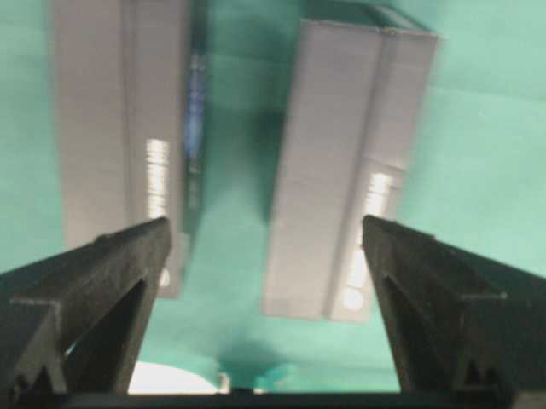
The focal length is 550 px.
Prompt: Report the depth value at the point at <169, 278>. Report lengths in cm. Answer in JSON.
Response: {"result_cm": 27.5}

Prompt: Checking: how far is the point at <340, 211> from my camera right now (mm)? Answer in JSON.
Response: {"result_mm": 248}

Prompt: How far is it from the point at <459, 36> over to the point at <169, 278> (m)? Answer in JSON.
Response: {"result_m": 0.200}

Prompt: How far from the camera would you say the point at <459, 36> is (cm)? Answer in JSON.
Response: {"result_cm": 29.9}

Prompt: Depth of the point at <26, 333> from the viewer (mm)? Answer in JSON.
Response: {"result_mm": 82}

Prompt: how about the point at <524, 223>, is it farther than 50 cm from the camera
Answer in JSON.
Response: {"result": false}

